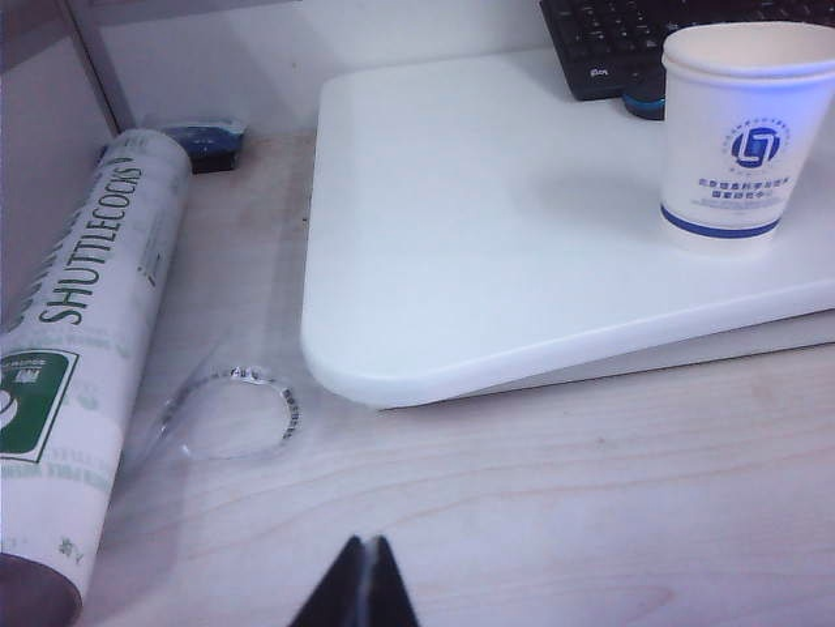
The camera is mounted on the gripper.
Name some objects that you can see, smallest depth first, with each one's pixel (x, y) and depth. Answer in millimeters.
1. white paper cup: [746, 105], 235 mm
2. white shuttlecock tube: [73, 354], 267 mm
3. white raised board: [476, 225], 330 mm
4. black computer mouse: [642, 96], 431 mm
5. black keyboard: [602, 46], 487 mm

